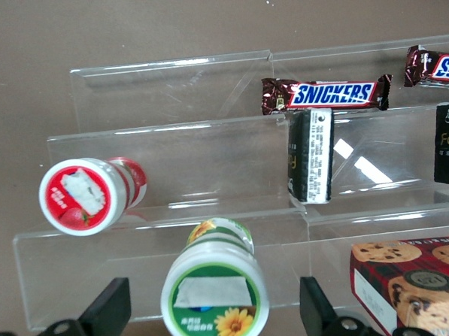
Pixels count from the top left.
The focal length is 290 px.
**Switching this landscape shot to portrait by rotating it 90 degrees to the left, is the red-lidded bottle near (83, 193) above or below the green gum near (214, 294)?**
Below.

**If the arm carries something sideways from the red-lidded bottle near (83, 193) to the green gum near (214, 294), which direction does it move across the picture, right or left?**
Right.

